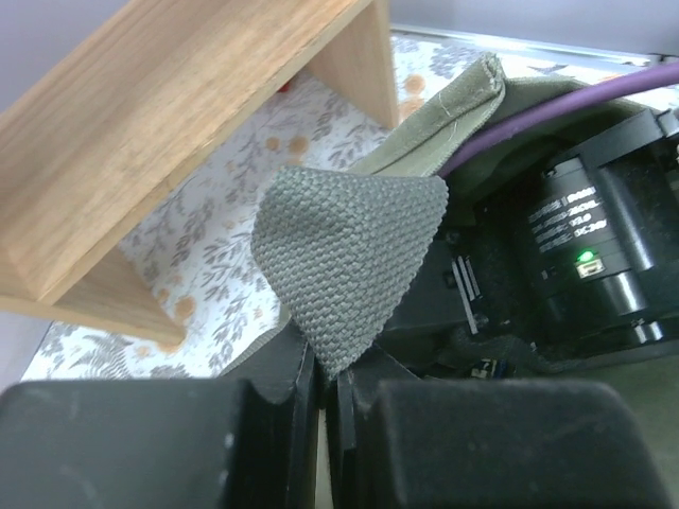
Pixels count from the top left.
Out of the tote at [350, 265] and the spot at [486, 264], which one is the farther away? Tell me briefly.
The spot at [486, 264], I'd say.
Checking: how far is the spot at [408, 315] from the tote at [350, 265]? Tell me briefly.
Best guess: 74 mm.
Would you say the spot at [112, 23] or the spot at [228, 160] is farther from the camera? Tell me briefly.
The spot at [228, 160] is farther.
